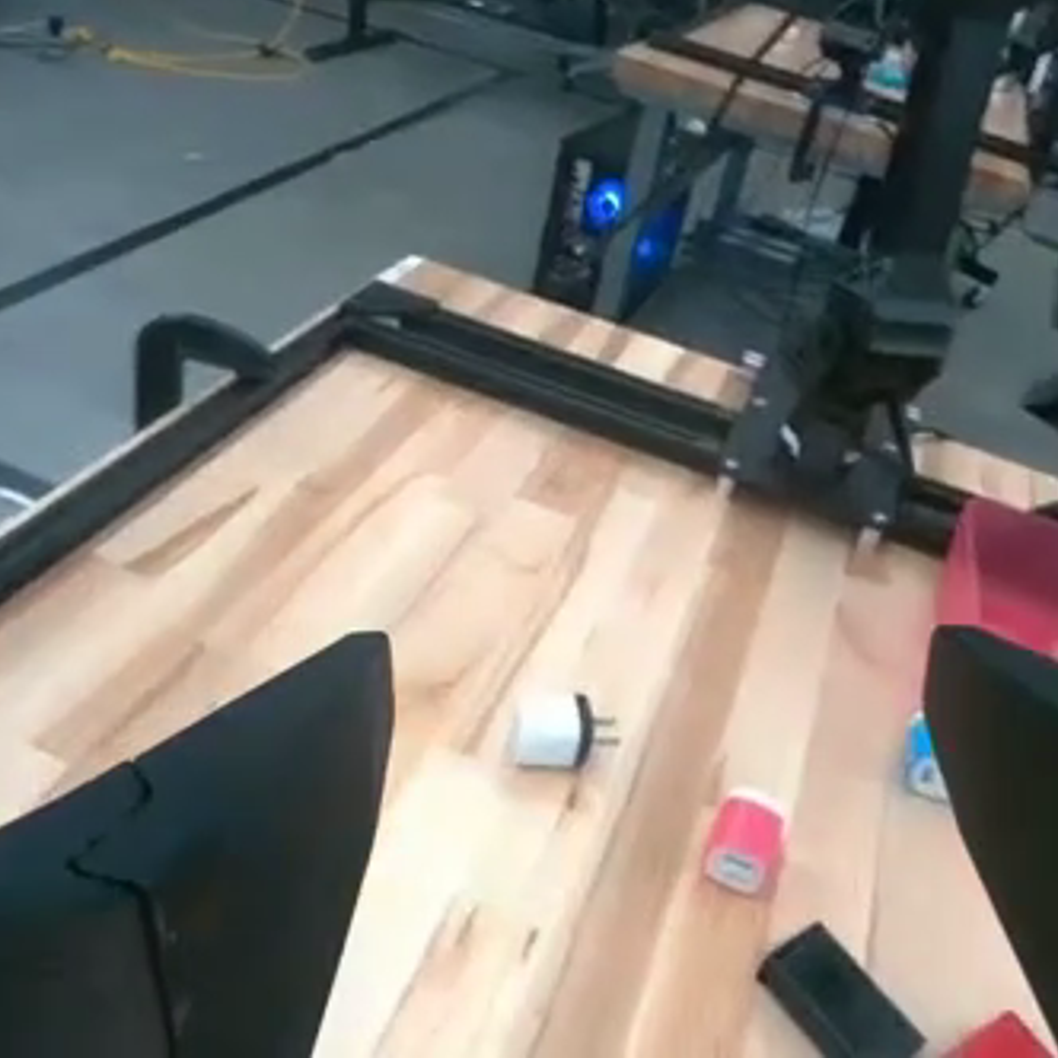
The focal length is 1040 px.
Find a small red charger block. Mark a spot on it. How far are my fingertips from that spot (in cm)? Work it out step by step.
Where the fingertips would meet: at (675, 674), depth ≈ 11.0 cm
Small red charger block: at (747, 833), depth ≈ 46.5 cm
Forward = object depth - fingertip depth = 46.5 - 11.0 = 35.5 cm
Right of the fingertips ≈ 6.5 cm
Down from the fingertips ≈ 13.4 cm
Total distance = √(forward² + right² + down²) = √(35.5² + 6.5² + 13.4²) = 38.5 cm
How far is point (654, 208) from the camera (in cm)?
230.6
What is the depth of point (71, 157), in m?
3.331
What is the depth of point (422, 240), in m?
3.337
